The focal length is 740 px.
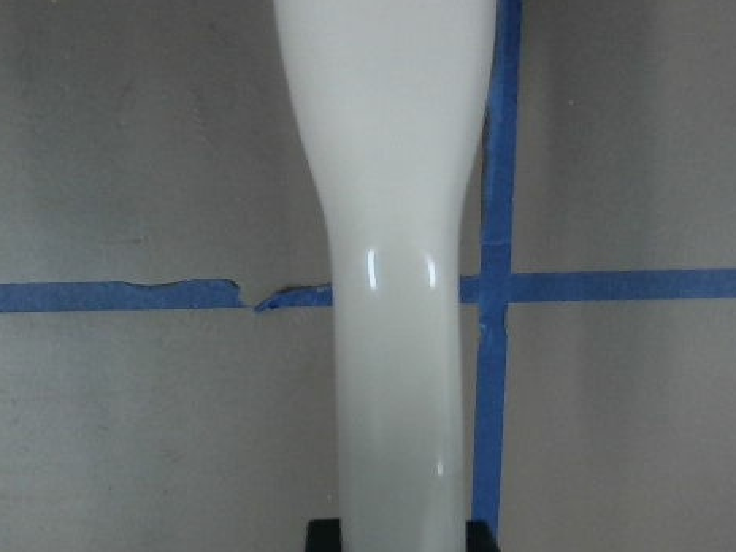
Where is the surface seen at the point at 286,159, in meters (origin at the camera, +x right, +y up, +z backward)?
(-0.026, 0.036, -0.231)

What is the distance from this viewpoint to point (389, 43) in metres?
0.12

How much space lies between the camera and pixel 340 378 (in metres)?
0.13

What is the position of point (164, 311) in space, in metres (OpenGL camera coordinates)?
(-0.068, -0.012, -0.242)

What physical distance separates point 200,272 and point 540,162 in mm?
114

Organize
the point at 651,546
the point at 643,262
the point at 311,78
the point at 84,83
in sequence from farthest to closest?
the point at 651,546 > the point at 643,262 > the point at 84,83 > the point at 311,78

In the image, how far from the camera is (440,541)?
0.423ft

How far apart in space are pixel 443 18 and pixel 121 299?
15.8cm

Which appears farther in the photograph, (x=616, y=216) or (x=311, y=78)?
(x=616, y=216)

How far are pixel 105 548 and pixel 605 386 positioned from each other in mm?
188

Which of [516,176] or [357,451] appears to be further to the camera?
[516,176]

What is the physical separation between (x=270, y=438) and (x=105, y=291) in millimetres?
75

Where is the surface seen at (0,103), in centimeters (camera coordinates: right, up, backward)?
(-11.3, 5.3, -22.4)

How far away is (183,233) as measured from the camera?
23.6 cm

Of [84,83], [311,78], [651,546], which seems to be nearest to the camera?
[311,78]

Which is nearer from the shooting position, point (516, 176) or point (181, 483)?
point (516, 176)

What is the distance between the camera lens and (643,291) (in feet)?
0.81

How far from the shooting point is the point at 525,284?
244 mm

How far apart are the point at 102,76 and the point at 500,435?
175 mm

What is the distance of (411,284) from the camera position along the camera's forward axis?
0.13 metres

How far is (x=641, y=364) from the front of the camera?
25.2cm

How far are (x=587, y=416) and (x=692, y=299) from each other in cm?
5.2

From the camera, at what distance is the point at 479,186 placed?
0.23 m
